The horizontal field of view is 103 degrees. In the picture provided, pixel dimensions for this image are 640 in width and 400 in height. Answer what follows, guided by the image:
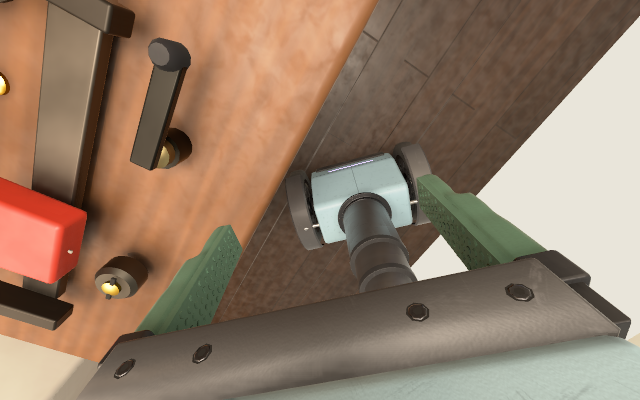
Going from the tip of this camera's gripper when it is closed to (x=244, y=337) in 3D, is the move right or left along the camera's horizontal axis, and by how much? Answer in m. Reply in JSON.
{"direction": "left", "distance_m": 0.020}

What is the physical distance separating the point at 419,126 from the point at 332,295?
1.101 metres

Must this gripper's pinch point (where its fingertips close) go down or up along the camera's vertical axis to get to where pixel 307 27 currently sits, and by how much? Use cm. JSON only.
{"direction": "up", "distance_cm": 23.1}

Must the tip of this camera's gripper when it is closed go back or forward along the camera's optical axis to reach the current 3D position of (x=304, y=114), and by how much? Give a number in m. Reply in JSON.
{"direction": "forward", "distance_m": 0.221}

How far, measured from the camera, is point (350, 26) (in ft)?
1.075

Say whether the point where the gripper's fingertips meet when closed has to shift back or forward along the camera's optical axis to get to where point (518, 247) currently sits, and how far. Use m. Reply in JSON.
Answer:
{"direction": "back", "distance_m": 0.074}

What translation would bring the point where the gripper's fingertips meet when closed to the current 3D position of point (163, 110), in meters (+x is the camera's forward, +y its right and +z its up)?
(0.139, -0.181, 0.112)

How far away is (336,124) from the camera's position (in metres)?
1.158

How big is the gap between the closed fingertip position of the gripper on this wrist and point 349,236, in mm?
639

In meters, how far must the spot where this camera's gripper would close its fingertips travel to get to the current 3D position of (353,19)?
0.297

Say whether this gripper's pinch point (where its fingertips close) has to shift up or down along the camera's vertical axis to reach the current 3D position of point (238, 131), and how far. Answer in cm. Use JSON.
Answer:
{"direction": "up", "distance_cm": 11.2}

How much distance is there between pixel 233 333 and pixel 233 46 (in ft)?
1.221

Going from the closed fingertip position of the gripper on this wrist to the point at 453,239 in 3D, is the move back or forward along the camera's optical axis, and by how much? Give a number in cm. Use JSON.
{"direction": "back", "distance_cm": 4.3}

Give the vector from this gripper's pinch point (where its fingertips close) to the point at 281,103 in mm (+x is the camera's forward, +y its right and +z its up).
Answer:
(215, -58, 148)

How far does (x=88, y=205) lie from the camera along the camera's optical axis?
0.436 metres

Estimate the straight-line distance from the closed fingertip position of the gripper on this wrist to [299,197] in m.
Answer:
0.816

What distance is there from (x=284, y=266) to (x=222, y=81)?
1282 millimetres

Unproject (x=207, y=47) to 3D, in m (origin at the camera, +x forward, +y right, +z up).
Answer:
(0.337, -0.148, 0.201)

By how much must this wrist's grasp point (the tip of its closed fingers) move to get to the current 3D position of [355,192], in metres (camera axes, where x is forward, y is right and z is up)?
(0.774, 0.126, 0.037)

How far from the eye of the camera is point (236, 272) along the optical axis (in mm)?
1525
